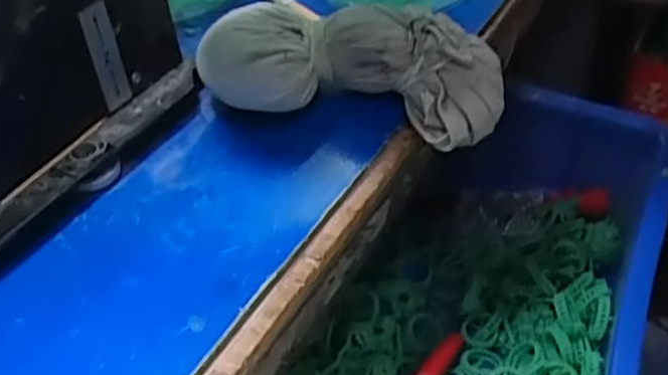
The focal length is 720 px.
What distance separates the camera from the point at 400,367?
397 millimetres

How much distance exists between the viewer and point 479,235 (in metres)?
0.453

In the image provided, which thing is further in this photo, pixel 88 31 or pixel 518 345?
pixel 518 345

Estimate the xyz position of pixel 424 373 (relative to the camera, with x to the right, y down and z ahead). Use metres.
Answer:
(0.048, 0.100, 0.385)

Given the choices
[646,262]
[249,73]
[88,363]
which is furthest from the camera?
[646,262]

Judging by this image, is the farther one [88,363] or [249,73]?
[249,73]

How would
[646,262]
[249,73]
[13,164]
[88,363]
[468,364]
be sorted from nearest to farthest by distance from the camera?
[88,363] < [13,164] < [249,73] < [646,262] < [468,364]

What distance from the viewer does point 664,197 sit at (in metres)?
0.389

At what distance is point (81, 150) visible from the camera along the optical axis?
312 millimetres

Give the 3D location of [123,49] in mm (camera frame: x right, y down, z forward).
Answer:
(-93, -61, 318)

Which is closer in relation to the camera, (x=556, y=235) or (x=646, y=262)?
(x=646, y=262)

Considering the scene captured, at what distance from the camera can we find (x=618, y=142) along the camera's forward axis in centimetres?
44.6

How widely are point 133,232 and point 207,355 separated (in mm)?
71

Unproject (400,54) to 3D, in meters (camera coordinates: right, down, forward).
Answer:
(0.030, -0.059, 0.319)

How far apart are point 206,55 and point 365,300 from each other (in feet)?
0.586

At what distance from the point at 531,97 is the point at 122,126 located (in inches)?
10.10

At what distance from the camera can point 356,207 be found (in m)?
0.304

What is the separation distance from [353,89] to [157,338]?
0.150m

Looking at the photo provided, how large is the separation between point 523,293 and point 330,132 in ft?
0.523

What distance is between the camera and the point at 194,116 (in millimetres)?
346

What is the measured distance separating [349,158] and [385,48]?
5.4cm

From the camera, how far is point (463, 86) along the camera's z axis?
0.318 metres

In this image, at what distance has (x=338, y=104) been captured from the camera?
13.68 inches
